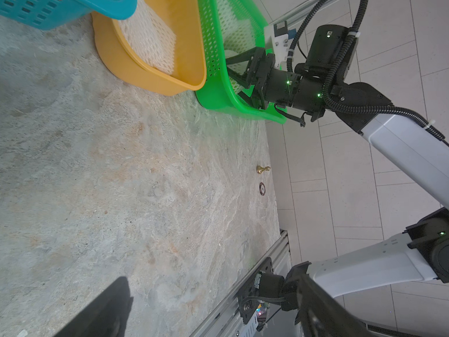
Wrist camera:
To aim the arm at the blue basket at pixel (42, 8), jog it 14.6 centimetres to the left and 12.9 centimetres up.
In the pointing direction, the distance still to close between the jaws and the blue basket at pixel (42, 8) is 14.4 centimetres.
